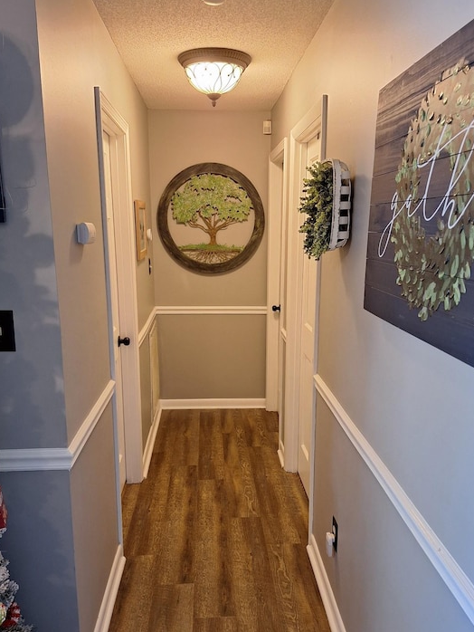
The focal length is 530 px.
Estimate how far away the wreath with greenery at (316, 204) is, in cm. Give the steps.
Edge pixels: (317, 162), (314, 260)
Real span ~ 34.0 cm
Span in pixels = sqrt((317 - 314)**2 + (260 - 162)**2) = 98 px
Depth = focal length * real span / span in pixels = 530 * 34.0 / 98 = 183.9 cm
